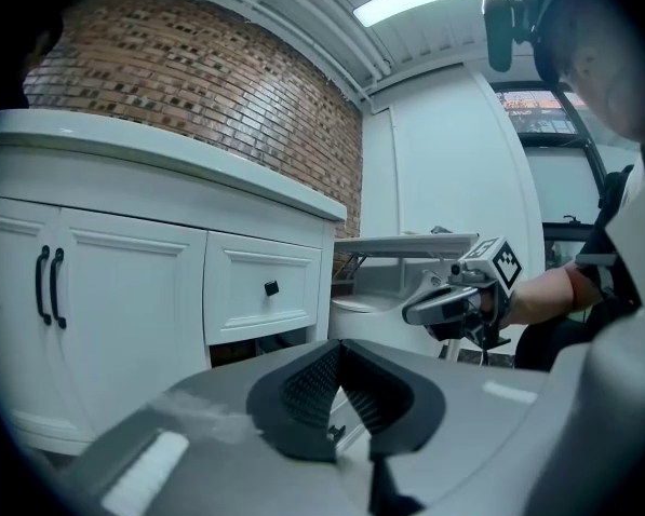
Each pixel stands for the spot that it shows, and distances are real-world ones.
A straight line from the point at (257,334) to the point at (393,203) would be 123.3 centimeters long.
From where the picture was taken, the point at (319,349) is about 9.4 centimeters away.
The camera sees the point at (252,352) at a depth of 76.2 centimeters.
From the viewpoint of this photo, the point at (247,336) is 32.6 centimeters away.
The point at (247,336) and the point at (319,349) sit about 30.6 centimeters from each other.
Along the camera's viewing axis, the point at (439,290) is 22.3 centimeters out.
The distance from the point at (374,203) to the point at (252,352) is 134.8 centimeters.
